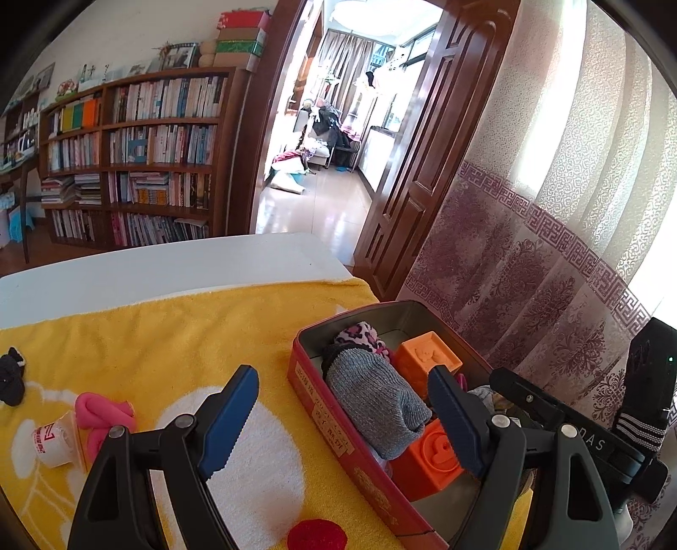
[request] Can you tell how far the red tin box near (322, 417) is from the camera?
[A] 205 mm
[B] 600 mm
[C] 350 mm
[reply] A
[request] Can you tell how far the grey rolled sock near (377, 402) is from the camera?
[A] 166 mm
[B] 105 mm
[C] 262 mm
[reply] A
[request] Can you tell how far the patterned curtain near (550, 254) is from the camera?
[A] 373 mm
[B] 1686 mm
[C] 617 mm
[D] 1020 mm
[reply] A
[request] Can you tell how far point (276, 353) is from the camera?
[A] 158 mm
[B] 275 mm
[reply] B
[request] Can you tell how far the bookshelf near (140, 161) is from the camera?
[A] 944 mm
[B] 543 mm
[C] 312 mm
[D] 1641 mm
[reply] A
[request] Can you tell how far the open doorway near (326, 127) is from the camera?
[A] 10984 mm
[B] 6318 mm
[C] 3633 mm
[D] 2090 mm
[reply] C
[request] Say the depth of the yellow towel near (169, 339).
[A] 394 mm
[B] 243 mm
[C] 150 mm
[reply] B
